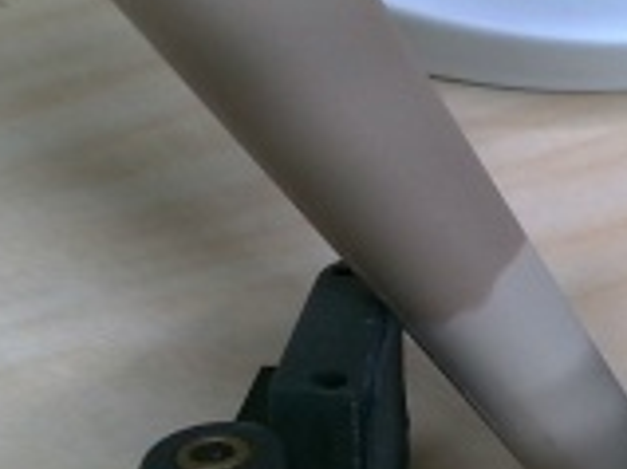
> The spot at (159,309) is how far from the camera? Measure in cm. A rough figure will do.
11 cm
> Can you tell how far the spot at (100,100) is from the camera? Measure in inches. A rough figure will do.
5 in
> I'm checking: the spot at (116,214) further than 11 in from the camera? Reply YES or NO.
NO
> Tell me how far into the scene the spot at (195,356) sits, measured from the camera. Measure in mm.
110 mm
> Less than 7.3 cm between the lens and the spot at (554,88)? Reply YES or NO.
NO
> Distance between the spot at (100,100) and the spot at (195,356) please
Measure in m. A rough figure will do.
0.04 m
